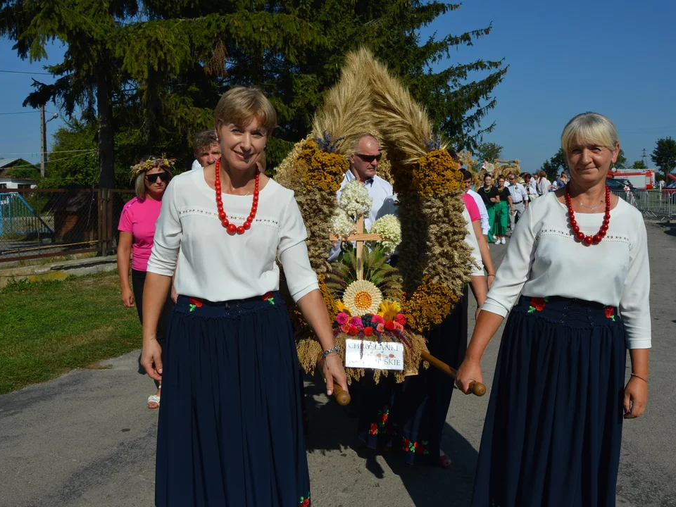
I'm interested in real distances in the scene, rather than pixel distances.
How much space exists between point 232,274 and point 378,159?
1904 millimetres

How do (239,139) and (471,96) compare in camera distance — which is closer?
(239,139)

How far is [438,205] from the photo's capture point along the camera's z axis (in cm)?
376

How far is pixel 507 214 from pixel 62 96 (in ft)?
41.7

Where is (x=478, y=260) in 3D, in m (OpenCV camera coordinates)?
(0.87, 0.05, 3.85)

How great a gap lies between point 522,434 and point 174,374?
1537 millimetres

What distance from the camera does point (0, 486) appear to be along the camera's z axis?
3890 millimetres

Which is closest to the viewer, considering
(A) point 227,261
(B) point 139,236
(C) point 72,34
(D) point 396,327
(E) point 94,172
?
(A) point 227,261

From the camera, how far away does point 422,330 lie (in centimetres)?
386

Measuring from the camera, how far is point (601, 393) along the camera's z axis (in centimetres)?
267

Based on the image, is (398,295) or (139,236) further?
(139,236)

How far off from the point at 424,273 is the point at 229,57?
1287 cm

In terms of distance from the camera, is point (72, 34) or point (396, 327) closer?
point (396, 327)

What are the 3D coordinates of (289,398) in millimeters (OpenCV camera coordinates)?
(-209, 632, 2707)

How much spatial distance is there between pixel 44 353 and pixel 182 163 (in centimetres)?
1114

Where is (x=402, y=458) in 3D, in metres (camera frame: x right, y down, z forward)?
(0.45, 1.43, 4.34)

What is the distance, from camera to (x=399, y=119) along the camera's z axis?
4.01 meters

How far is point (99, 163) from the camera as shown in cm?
1656

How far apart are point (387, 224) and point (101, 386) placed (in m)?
3.39

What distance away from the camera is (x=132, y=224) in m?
5.04

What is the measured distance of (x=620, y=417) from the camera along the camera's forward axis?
2706 mm

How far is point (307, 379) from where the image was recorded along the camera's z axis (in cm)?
609

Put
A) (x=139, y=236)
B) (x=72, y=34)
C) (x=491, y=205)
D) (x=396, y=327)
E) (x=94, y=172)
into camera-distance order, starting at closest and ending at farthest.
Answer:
(x=396, y=327), (x=139, y=236), (x=72, y=34), (x=491, y=205), (x=94, y=172)
